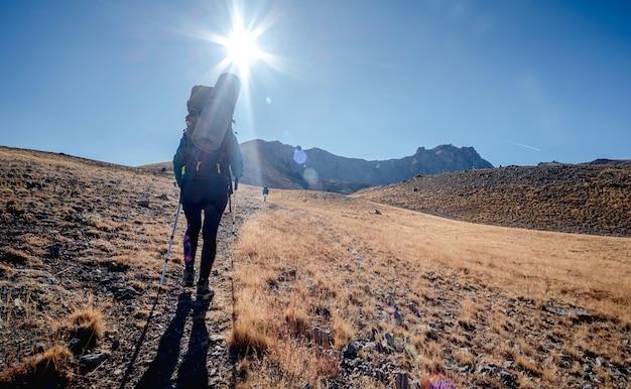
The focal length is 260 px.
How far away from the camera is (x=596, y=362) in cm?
546

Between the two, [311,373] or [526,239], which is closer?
[311,373]

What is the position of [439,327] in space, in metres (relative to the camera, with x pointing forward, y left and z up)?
(5.86, -2.85, -3.03)

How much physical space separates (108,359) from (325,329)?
307 cm

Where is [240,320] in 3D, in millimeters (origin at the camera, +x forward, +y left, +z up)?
(3938, 1155, -1946)

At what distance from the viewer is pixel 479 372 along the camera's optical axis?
4.28m

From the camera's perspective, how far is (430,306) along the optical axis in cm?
714

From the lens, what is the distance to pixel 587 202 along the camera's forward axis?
55656 millimetres

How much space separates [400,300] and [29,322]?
23.4 ft

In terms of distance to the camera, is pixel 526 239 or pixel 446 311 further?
pixel 526 239

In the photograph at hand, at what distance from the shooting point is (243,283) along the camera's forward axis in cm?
570

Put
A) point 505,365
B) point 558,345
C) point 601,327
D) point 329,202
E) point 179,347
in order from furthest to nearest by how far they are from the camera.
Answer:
1. point 329,202
2. point 601,327
3. point 558,345
4. point 505,365
5. point 179,347

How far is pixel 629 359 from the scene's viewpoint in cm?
572

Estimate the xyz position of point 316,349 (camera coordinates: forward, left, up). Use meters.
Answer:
(3.78, -0.01, -2.28)

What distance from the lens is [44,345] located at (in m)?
2.76

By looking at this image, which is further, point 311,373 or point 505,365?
point 505,365

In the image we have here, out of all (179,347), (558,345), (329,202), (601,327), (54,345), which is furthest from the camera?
(329,202)

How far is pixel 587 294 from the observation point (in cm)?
1070

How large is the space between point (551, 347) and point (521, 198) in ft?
239

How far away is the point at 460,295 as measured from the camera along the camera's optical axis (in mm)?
8695

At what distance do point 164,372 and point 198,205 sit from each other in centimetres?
264

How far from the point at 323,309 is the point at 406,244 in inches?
573

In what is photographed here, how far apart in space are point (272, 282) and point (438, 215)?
63.8m
